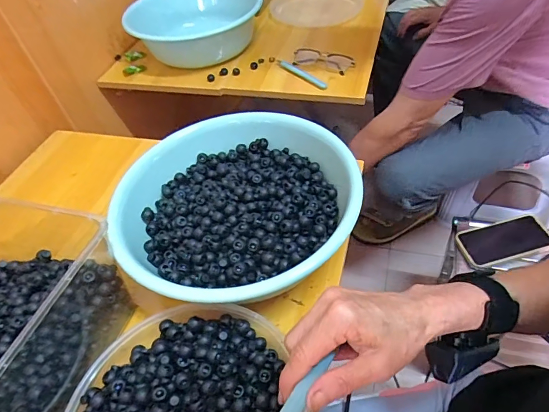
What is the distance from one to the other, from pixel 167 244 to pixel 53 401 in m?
0.189

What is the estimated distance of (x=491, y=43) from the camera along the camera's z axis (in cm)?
58.2

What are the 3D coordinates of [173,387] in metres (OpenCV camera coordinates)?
(-0.098, 0.177, 0.394)

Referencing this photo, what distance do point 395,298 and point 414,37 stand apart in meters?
0.917

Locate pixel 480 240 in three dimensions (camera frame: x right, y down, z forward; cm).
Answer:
(38.2, 6.4, 70.2)

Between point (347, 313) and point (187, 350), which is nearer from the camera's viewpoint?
point (347, 313)

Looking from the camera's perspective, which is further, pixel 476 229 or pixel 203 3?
pixel 203 3

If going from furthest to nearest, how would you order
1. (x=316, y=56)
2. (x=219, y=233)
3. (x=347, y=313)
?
(x=316, y=56)
(x=219, y=233)
(x=347, y=313)

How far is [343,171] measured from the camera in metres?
0.518

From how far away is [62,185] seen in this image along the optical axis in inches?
27.65

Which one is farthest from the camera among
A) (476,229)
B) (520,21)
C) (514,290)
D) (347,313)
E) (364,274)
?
(364,274)

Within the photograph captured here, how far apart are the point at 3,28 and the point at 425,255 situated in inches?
40.57

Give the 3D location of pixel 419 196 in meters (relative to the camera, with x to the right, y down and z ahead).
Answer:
(0.277, -0.019, 0.735)

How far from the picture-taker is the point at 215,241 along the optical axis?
1.534ft

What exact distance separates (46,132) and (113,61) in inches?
9.53

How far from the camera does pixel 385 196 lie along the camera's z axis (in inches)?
29.14

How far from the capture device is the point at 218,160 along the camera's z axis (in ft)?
1.952

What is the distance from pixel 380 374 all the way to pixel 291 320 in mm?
205

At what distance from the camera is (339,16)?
3.655 feet

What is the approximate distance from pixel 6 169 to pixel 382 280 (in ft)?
2.797

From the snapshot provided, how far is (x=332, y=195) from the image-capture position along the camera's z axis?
1.708 feet

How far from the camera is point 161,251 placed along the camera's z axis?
49.1 cm

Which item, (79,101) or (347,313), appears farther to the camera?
(79,101)
